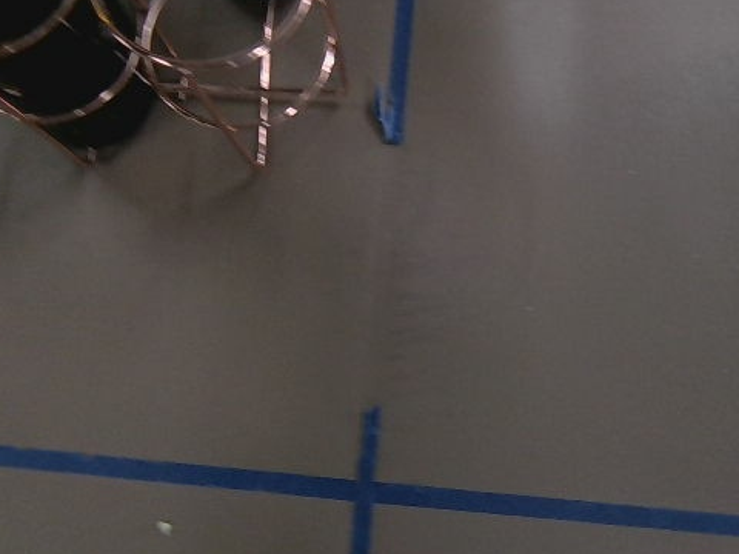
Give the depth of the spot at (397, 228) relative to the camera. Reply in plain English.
The spot at (397, 228) sits 38.4 cm from the camera.
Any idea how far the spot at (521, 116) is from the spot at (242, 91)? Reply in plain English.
Measured in 3D, the distance from the spot at (521, 116) to the spot at (242, 91) is 15.4 cm.
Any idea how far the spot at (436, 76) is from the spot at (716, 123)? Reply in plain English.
The direct distance between the spot at (436, 76) and the spot at (716, 123) works out to 15.6 cm.
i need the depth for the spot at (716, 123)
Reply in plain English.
The estimated depth of the spot at (716, 123) from the camera is 37.8 cm.
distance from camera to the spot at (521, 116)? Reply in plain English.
From the lens, the spot at (521, 116) is about 38.8 cm away.
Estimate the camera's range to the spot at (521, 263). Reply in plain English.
The depth at the spot at (521, 263) is 37.5 cm.
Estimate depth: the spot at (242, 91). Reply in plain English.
The spot at (242, 91) is at a depth of 39.8 cm.
